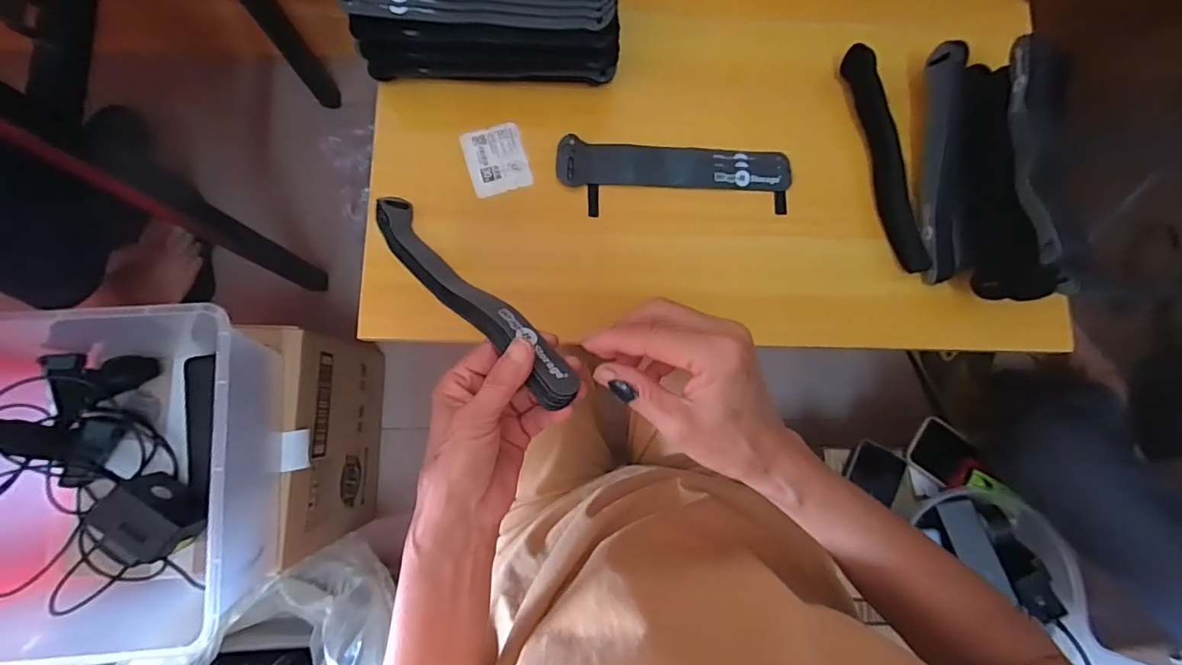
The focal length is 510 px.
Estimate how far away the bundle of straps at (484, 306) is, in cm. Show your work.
Edges: (376, 202), (573, 402)
Physical span ≈ 17.5 cm
Span in the image = sqrt((573 - 376)^2 + (402 - 202)^2) = 281 px
Depth = focal length * physical span / span in the image = 510 * 17.5 / 281 = 31.8 cm
